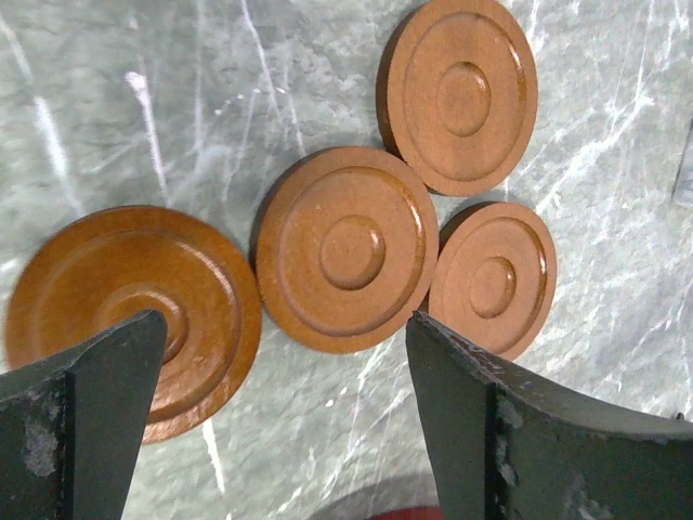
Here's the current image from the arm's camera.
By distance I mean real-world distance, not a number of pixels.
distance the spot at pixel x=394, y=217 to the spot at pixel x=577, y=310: 19.4 cm
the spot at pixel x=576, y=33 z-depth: 31.8 cm
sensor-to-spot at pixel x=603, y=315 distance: 38.5 cm
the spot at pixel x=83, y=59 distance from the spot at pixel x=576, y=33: 29.8 cm
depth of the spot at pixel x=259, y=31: 21.4 cm
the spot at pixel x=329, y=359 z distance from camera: 26.3 cm
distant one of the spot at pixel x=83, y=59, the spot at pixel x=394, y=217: The spot at pixel x=394, y=217
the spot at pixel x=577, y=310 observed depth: 36.7 cm
